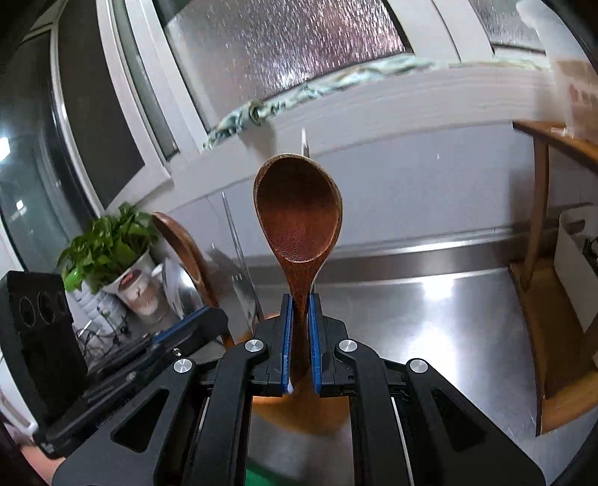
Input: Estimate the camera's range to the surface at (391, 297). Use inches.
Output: 10.9 in
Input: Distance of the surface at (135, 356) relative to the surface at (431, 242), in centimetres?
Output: 32.8 cm
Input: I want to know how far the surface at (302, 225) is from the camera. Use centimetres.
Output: 11.1 cm
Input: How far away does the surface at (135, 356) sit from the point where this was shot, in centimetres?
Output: 11.9 cm
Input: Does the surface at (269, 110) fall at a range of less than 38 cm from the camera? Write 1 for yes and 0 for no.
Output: 1
